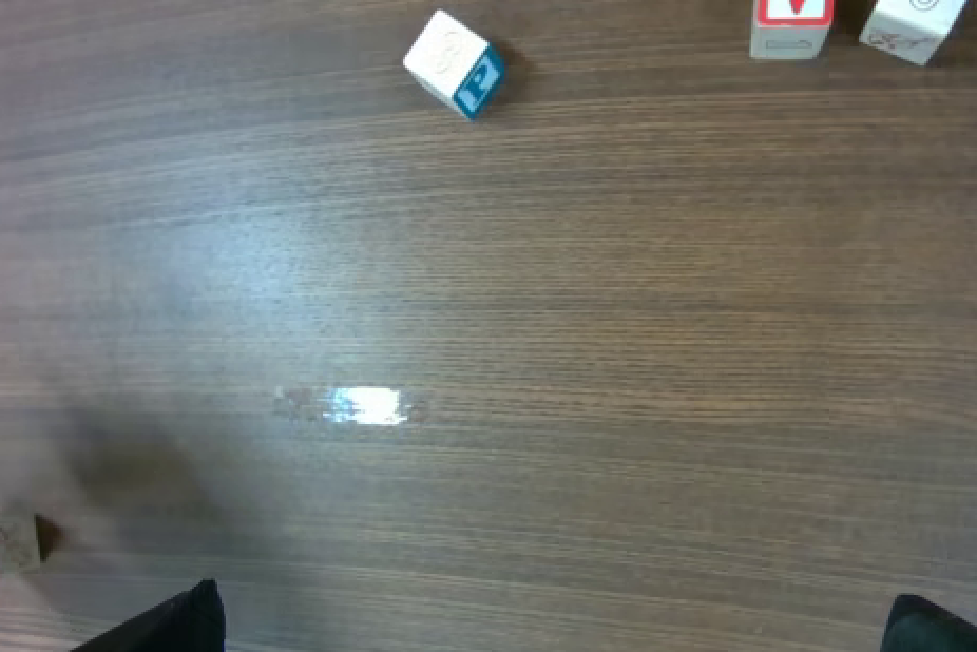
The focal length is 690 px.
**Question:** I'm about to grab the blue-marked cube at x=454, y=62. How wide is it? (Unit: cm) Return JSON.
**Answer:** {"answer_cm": 4.2}

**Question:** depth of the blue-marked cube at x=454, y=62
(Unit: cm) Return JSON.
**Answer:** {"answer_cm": 31.1}

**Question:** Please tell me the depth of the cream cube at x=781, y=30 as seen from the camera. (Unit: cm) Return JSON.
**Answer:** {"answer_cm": 28.8}

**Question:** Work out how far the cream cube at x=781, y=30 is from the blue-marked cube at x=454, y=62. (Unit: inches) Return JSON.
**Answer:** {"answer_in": 5.6}

